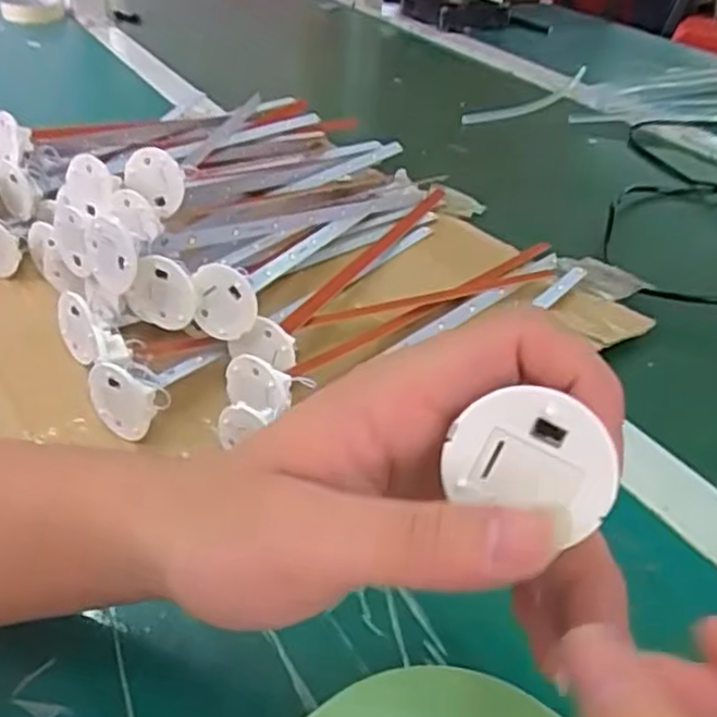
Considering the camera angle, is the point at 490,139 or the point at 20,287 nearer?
the point at 20,287

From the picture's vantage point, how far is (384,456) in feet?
0.585

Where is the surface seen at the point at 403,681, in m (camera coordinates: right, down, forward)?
(0.014, 0.104, 0.241)

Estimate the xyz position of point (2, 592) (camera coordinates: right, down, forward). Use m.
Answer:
(-0.107, 0.071, 0.229)

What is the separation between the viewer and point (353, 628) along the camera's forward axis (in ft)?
0.945

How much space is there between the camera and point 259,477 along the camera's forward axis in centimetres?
17.7

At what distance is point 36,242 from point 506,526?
409 millimetres

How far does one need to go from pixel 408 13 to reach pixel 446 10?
0.094 meters

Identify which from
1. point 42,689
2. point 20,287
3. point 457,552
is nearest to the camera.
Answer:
point 457,552

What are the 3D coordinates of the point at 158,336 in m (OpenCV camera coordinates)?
(-0.110, -0.012, 0.422)

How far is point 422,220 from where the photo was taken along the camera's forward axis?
58.6 centimetres

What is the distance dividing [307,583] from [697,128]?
857mm

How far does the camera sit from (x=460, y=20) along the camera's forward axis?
118.1cm

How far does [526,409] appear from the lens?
170mm

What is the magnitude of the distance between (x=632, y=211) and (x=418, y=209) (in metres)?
0.219

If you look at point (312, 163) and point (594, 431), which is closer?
point (594, 431)

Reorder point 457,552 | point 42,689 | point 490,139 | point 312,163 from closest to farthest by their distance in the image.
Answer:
point 457,552, point 42,689, point 312,163, point 490,139

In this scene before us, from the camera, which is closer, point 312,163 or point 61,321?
point 61,321

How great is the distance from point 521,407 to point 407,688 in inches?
4.75

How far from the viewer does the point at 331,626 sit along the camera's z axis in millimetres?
289

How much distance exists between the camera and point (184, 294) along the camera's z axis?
391mm

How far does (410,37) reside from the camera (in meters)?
1.209

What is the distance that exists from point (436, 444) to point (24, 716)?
0.598ft
